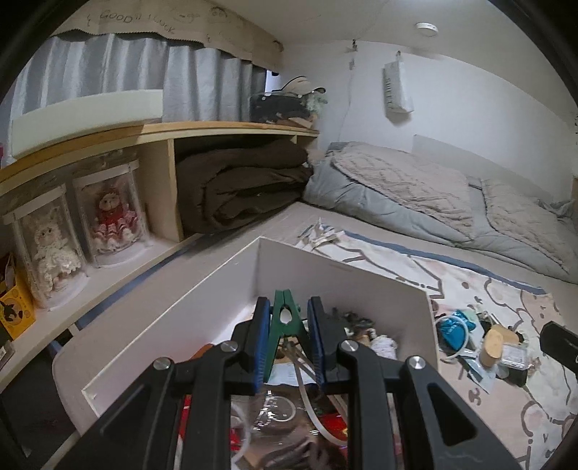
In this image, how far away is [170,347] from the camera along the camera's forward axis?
7.52 inches

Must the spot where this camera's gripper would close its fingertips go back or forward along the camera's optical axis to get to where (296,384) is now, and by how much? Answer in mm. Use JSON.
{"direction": "forward", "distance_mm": 48}

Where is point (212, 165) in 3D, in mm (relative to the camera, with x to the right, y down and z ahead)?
(-167, -188, 457)

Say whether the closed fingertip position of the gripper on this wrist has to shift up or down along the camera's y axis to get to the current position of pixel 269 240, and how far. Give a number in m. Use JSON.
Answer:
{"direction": "up", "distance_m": 0.046}

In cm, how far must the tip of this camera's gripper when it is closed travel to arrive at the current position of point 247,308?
24.3

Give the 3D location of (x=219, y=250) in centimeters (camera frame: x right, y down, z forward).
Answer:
(-16.8, 0.5, 53.5)

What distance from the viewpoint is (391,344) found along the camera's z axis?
0.273 meters

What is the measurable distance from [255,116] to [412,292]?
1.170 m

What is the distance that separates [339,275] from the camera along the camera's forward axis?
1.006ft

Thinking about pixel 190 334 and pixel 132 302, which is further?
pixel 132 302

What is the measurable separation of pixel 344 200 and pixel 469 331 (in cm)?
65.2

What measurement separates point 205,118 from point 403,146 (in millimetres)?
1025

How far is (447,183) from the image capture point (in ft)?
2.584

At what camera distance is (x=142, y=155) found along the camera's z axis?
16.04 inches

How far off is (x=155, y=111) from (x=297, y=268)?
0.346 m

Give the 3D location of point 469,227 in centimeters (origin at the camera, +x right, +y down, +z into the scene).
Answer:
(74.9, -8.6, 68.3)

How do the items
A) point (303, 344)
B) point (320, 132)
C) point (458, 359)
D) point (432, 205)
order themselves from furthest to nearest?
point (320, 132) → point (432, 205) → point (458, 359) → point (303, 344)

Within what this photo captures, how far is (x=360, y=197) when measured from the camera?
2.649 ft

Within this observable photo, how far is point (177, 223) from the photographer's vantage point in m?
0.473

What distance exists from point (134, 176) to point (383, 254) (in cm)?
63.8

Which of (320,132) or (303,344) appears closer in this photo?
(303,344)

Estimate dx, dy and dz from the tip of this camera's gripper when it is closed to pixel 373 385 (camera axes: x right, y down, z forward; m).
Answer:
(0.028, 0.009, -0.073)

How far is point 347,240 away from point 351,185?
0.312 m

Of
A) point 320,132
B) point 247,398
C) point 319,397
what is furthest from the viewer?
point 320,132

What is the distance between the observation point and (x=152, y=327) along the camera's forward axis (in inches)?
6.35

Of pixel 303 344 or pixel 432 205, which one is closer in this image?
pixel 303 344

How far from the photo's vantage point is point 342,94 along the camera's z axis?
102.9 cm
